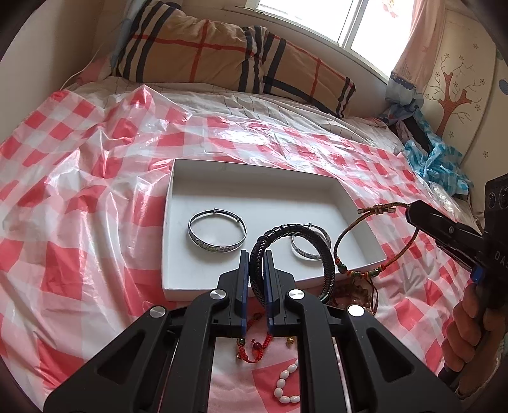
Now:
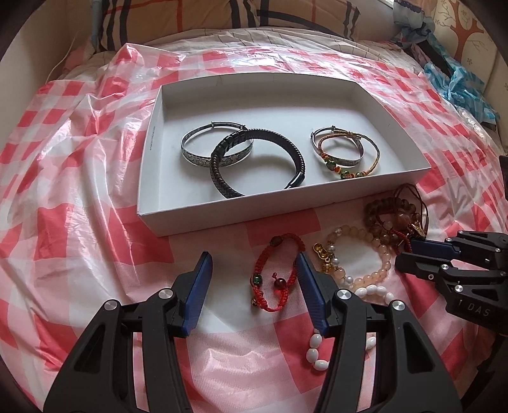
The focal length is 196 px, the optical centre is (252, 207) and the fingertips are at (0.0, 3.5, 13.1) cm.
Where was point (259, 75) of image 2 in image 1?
[257, 168]
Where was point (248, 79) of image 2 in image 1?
[247, 170]
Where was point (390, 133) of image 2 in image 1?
[356, 227]
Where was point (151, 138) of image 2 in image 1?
[167, 214]
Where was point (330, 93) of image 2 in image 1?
[311, 187]
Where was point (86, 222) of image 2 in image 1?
[99, 273]
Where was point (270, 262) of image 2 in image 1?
[251, 331]
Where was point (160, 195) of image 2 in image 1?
[169, 266]
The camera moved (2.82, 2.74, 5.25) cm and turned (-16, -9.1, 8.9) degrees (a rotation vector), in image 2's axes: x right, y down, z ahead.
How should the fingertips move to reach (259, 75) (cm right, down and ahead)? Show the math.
Match in image 1: (257, 168)
Lens distortion: too large to triangulate
Depth ≈ 21.1 cm
Right of the camera ≈ 0.9 cm
Down from the camera ≈ -17.0 cm
Offset = (right, down, depth) - fingertips = (0.9, -17.0, 21.1) - (0.0, 3.5, 13.1) = (0.9, -20.5, 8.0) cm
If I closed now, would that point be between the fingertips? no
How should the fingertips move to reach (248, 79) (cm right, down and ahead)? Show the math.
Match in image 1: (247, 170)
Lens distortion: too large to triangulate
Depth ≈ 21.3 cm
Right of the camera ≈ -0.5 cm
Down from the camera ≈ -16.4 cm
Offset = (right, down, depth) - fingertips = (-0.5, -16.4, 21.3) - (0.0, 3.5, 13.1) = (-0.5, -19.9, 8.2) cm
If I closed now, would that point be between the fingertips? no
